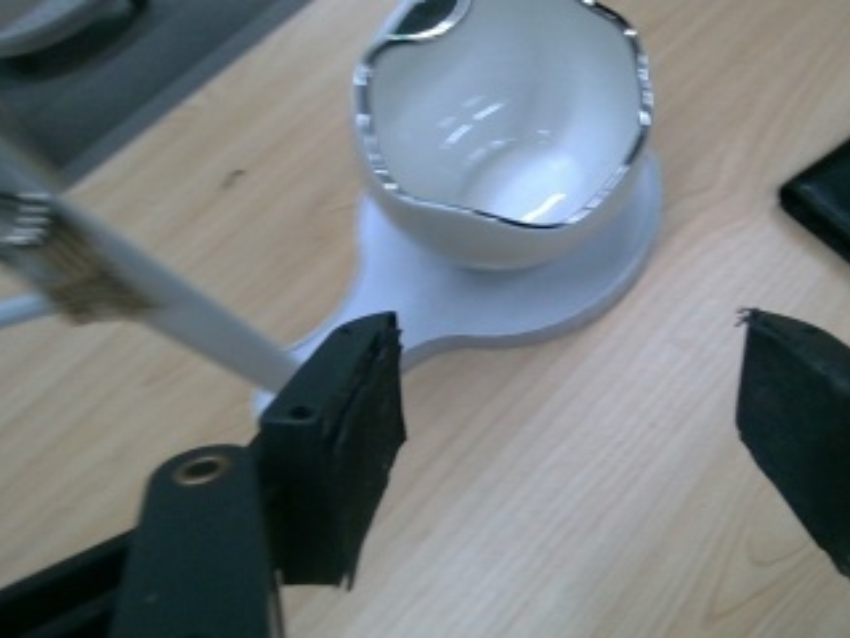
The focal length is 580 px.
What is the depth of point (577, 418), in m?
0.272
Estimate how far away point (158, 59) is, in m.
1.490
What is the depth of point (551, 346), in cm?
29.0
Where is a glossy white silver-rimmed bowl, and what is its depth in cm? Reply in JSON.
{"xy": [503, 99], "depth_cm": 31.3}
